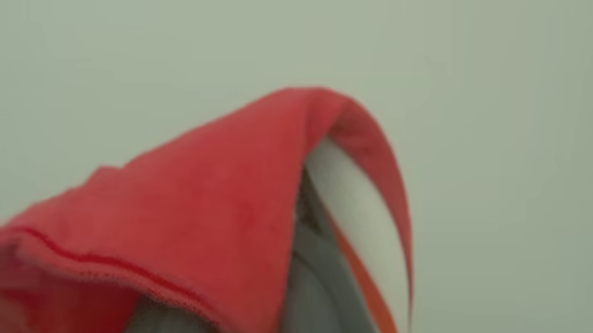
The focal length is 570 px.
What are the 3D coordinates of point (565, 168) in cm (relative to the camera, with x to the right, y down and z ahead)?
(22.9, 0.1, 51.7)

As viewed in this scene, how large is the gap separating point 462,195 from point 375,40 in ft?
0.526

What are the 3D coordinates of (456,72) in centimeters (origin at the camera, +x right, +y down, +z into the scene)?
(13.6, -8.0, 50.0)

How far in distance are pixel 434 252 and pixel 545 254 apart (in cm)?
9.4

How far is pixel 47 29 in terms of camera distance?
519 mm

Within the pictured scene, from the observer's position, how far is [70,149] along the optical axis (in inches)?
21.87

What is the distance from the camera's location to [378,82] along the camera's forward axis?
509mm

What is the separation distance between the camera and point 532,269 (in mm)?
548

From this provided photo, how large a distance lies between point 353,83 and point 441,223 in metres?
0.153

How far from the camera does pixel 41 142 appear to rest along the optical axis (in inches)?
21.89

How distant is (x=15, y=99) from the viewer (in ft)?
1.786

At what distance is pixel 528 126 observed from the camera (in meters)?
0.509

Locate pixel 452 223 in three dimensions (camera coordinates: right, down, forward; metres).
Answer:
(0.141, 0.052, 0.542)

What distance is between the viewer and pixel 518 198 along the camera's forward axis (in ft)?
1.735

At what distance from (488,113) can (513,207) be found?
0.293 ft

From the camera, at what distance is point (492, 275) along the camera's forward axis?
0.554 metres

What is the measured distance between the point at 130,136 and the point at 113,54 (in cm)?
8.2
